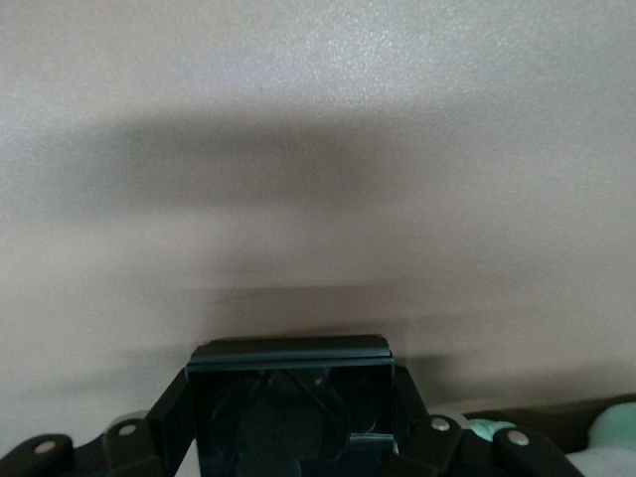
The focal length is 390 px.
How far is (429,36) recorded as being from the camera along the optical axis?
4.34 inches

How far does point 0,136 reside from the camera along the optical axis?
0.121 m

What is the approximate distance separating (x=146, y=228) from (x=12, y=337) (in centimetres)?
7.3

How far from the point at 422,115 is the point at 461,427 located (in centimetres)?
9.1

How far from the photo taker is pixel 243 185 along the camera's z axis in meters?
0.125

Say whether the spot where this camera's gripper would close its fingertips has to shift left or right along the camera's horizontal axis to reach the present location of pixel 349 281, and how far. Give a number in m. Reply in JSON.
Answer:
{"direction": "right", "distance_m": 0.021}

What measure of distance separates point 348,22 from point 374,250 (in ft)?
0.231

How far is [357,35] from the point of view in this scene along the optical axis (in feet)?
0.363

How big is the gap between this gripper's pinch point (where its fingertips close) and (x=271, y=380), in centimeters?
3.2

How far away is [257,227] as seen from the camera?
0.129m

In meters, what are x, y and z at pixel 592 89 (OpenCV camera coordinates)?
(0.081, -0.045, 0.114)

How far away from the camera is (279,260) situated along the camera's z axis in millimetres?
133

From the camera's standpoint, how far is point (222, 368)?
0.134m

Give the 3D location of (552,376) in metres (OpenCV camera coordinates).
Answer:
(0.089, 0.052, 0.146)

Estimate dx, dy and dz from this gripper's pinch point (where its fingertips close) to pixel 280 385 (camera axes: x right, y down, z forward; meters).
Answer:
(-0.003, -0.009, -0.029)

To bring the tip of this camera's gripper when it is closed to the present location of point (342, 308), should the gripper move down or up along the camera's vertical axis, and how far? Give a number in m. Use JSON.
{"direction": "up", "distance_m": 0.035}

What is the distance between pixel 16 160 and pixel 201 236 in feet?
0.209

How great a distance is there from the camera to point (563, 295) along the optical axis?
13.5 centimetres

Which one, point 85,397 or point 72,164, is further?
point 85,397

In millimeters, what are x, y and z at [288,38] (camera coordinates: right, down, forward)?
(-9, -59, 111)

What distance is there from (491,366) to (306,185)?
3.84 inches

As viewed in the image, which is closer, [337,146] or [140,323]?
[337,146]

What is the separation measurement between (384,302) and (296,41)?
0.090 m

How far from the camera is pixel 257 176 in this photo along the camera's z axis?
12.4 centimetres

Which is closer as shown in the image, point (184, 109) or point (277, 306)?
point (184, 109)
